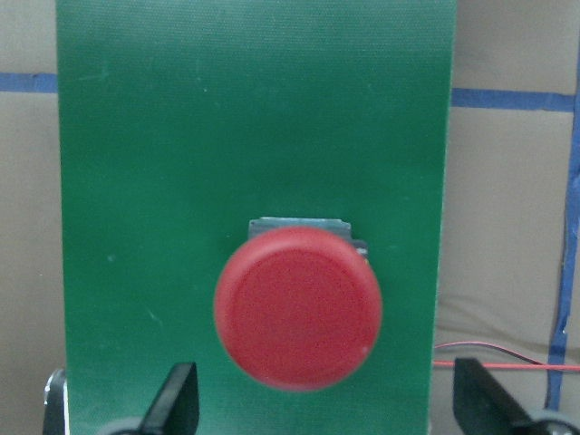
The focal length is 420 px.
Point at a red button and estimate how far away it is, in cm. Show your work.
Pixel: (299, 307)
Edge pixels: (215, 308), (381, 308)
Size in pixels = 381 − 215 = 166 px
Physical size ≈ 5.4 cm
Depth = focal length × physical size / size in pixels = 420 × 5.4 / 166 = 13.7 cm
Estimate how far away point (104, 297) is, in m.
0.168
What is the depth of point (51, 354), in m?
0.248
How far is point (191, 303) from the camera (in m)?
0.169
